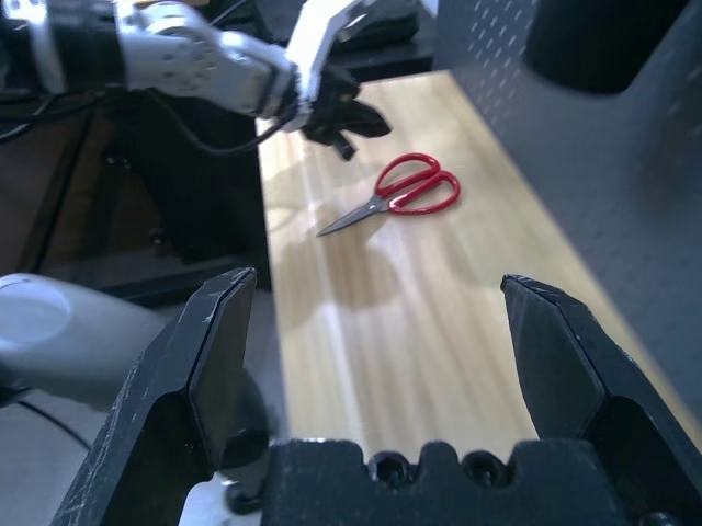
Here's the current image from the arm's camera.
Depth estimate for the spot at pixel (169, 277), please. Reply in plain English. The depth is 110.5 cm.
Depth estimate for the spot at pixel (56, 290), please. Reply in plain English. The depth is 36.7 cm.
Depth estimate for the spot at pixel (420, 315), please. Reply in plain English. The depth is 38.6 cm.
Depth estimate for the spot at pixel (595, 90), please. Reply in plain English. The depth is 23.1 cm.
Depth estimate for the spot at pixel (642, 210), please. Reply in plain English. The depth is 32.8 cm.
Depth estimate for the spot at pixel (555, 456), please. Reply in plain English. The depth is 6.0 cm.
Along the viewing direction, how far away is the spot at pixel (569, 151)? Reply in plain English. Around 40.2 cm.
